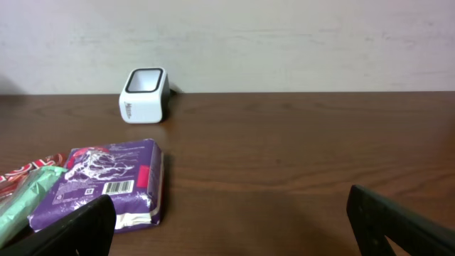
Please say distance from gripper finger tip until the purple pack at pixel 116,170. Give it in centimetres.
22.9 centimetres.

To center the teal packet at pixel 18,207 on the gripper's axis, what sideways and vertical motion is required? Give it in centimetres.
Left by 24.7 centimetres / down by 12.8 centimetres.

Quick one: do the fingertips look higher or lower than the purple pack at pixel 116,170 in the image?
Lower.

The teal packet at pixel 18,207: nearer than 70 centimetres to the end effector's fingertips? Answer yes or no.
Yes.

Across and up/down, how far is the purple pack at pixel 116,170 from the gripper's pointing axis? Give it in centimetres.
Left by 13.4 centimetres / down by 9.3 centimetres.

